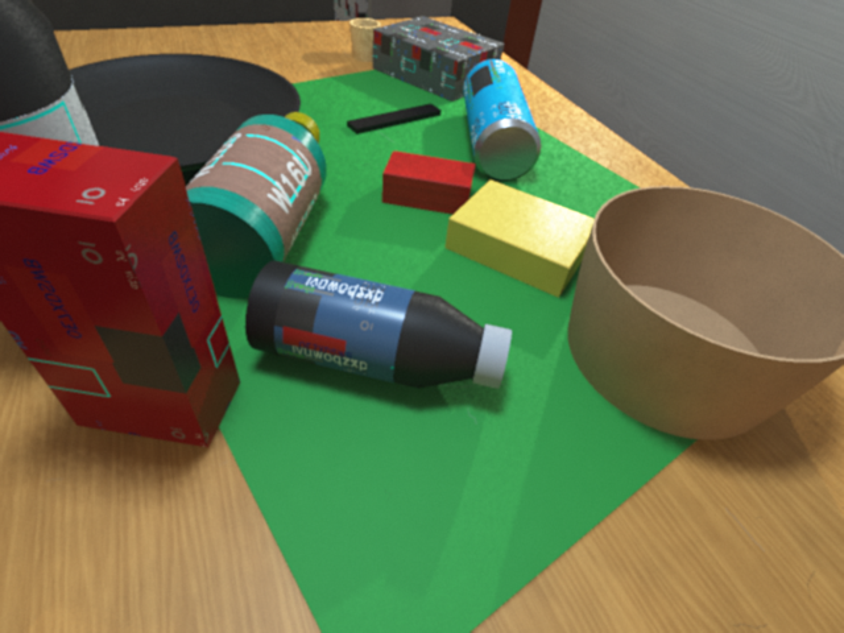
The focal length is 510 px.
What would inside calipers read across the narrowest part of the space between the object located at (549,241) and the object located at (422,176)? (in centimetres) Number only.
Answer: 0.6
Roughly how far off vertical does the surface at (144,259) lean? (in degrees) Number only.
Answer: 0
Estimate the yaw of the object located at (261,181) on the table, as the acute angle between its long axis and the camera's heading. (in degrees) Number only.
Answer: 3
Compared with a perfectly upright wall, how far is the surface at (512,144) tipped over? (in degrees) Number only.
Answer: 0
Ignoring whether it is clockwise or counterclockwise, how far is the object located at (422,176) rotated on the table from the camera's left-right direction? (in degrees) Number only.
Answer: 10
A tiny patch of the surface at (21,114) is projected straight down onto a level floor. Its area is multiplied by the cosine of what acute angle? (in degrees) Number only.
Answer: 89
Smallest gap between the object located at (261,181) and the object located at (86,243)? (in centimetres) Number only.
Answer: 5.8
